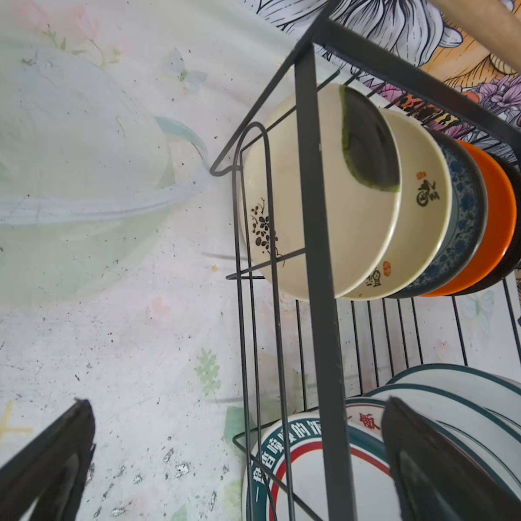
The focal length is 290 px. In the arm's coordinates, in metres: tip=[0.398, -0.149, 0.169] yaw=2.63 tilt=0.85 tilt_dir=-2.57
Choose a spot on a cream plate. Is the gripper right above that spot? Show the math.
Cream plate: pixel (431, 190)
Where the gripper would land: (141, 372)
Gap right in the image ≈ 0.145 m
Gap up in the image ≈ 0.109 m
Image right, in the arm's axes = (cos(yaw), sin(yaw)) = (cos(2.63), sin(2.63)) = (-0.872, 0.490)
Image up, in the arm's axes = (-sin(yaw), cos(yaw)) = (-0.490, -0.872)
Move = gap right · image right + gap up · image up = 0.145 · (-0.872, 0.490) + 0.109 · (-0.490, -0.872) = (-0.180, -0.024) m
New position = tip + move = (0.398, -0.149) + (-0.180, -0.024) = (0.218, -0.173) m
Distance to move = √((-0.180)² + (-0.024)²) = 0.182 m
Lined up (within 0.02 m)? 0.182 ≥ 0.02, so no
